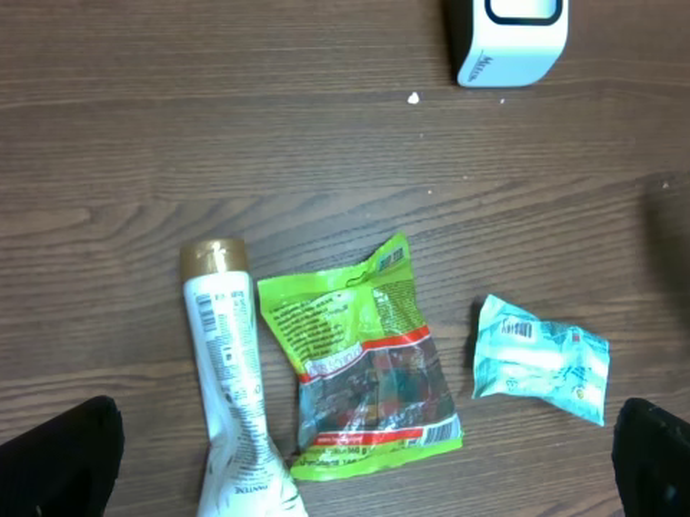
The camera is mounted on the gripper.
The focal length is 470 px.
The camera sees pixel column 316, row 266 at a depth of 38.6 centimetres.
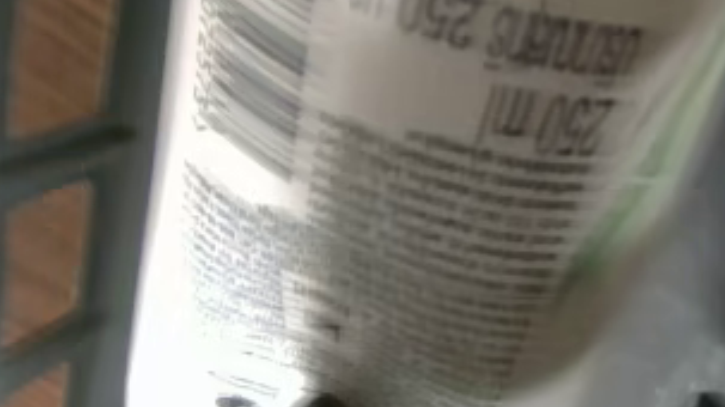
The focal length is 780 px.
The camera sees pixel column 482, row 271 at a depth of 8.3 centimetres.
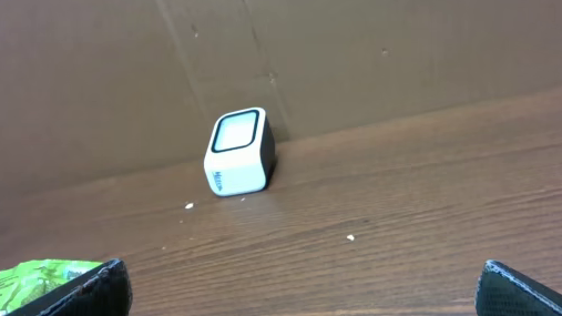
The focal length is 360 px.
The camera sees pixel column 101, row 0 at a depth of 61.2 centimetres.
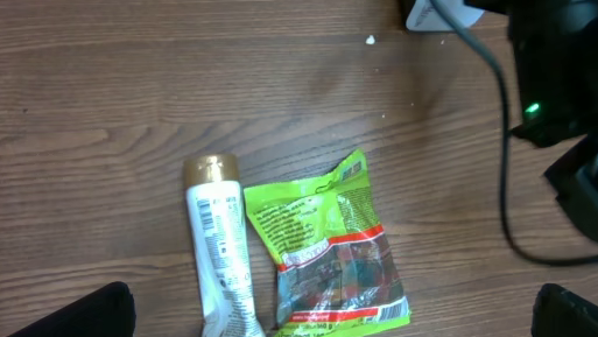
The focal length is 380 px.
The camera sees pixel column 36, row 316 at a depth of 33.7 centimetres.
